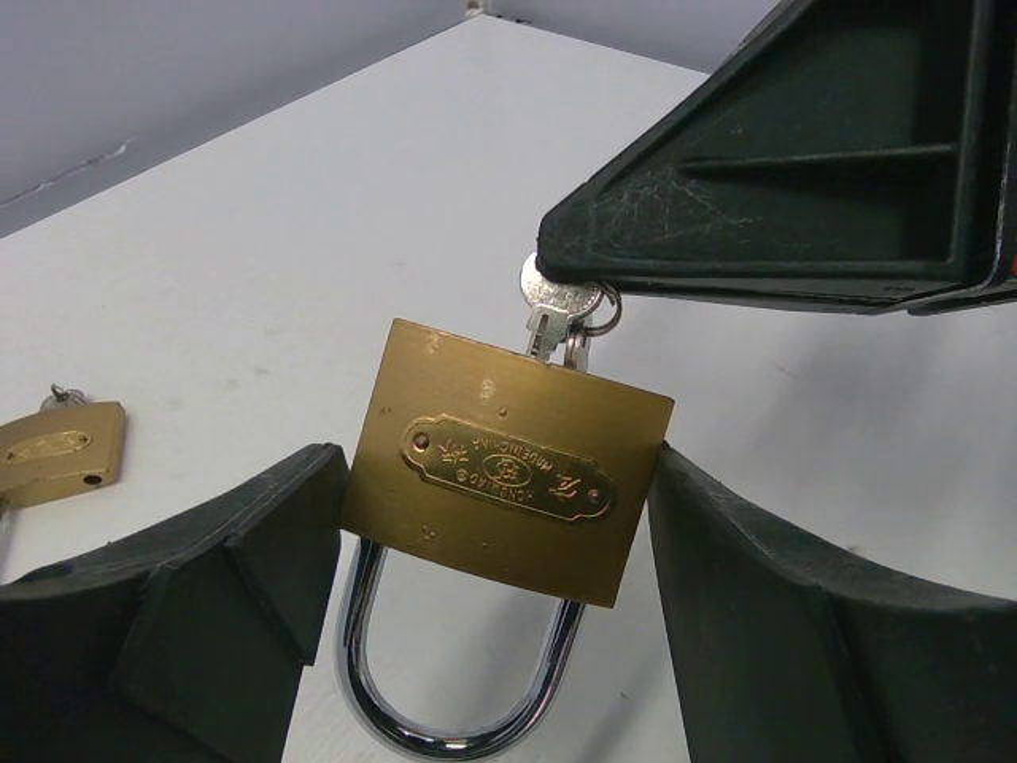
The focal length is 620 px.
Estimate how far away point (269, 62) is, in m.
0.578
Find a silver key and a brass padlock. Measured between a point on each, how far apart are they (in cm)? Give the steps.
Silver key: pixel (560, 305), depth ≈ 13.9 cm
Brass padlock: pixel (502, 464), depth ≈ 13.3 cm
Difference across the image ≈ 3.7 cm
Depth difference = 13.9 - 13.3 = 0.6 cm
Total distance = √(difference across the image² + depth difference²) = √(3.7² + 0.6²) = 3.7 cm
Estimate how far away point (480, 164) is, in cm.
47.3
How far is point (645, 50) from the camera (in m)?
0.652
